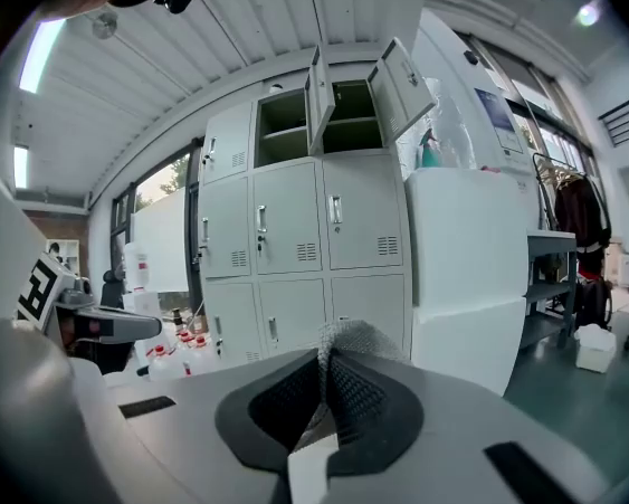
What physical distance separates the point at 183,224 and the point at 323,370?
2.247 metres

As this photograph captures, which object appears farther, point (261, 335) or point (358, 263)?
point (261, 335)

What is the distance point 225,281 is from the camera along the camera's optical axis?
0.692 metres

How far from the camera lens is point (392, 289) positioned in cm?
54.5

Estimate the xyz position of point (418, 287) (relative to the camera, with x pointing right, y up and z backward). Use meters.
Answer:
(0.361, -0.122, -0.518)

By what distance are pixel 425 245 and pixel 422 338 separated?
12.13 inches

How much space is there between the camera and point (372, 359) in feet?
0.256

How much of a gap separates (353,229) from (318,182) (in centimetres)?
22.2

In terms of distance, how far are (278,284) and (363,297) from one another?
1.053 feet

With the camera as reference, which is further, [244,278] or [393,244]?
[244,278]

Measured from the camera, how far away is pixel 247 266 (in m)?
0.670

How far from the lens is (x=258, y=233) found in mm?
665

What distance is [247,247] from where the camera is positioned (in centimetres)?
67.3

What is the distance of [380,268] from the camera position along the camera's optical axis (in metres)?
0.559

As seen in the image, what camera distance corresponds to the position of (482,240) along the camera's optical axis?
0.427 metres

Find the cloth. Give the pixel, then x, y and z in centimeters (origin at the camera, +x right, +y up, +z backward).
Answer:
[351,339], at (2.1, -5.2, -9.1)

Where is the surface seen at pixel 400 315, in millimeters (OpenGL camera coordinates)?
(306, -227, -533)

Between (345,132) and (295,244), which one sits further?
(345,132)
